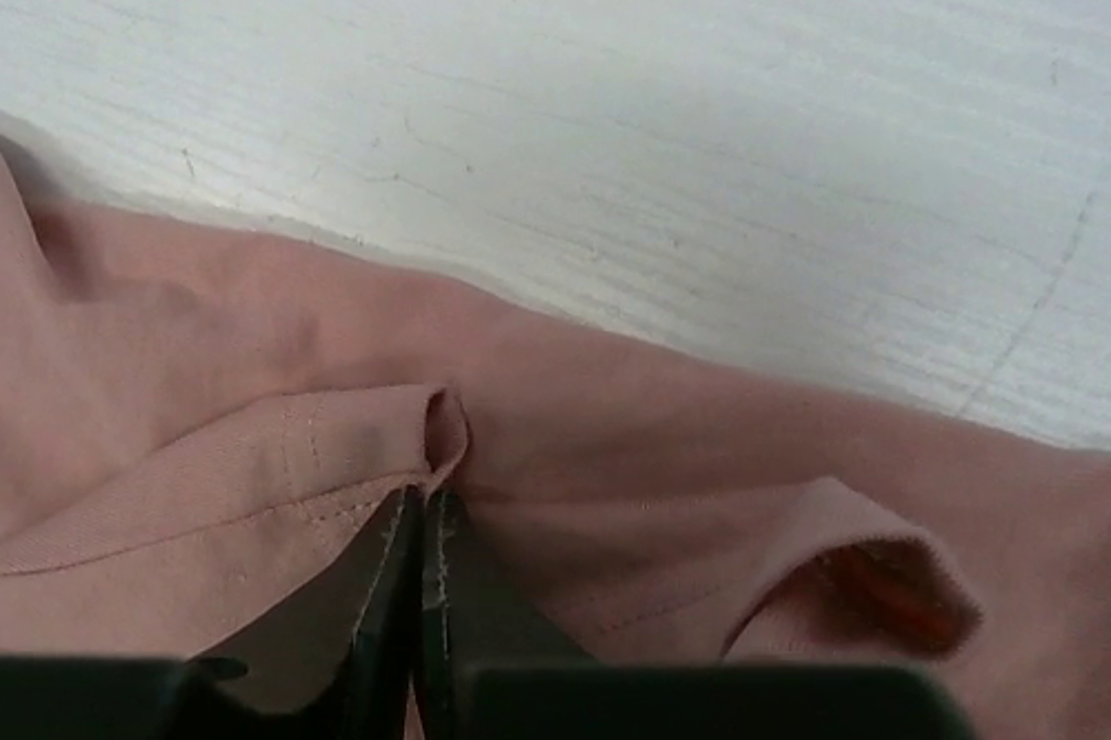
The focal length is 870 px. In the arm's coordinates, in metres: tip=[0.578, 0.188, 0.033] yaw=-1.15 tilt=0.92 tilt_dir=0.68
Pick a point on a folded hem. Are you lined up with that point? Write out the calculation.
Folded hem: pixel (443, 432)
Going straight down, the gripper lands at: (431, 509)
Error right in the image ≈ 0.003 m
Error up in the image ≈ 0.014 m
Image right, in the arm's axes = (cos(yaw), sin(yaw)) = (cos(-1.15), sin(-1.15)) = (0.408, -0.913)
Image up, in the arm's axes = (-sin(yaw), cos(yaw)) = (0.913, 0.408)
Move = error right × image right + error up × image up = 0.003 × (0.408, -0.913) + 0.014 × (0.913, 0.408) = (0.014, 0.003) m
Target = tip + move = (0.578, 0.188) + (0.014, 0.003) = (0.592, 0.191) m
Distance to move = √(0.014² + 0.003²) = 0.014 m
Lined up (within 0.02 m)? 0.014 < 0.02, so yes
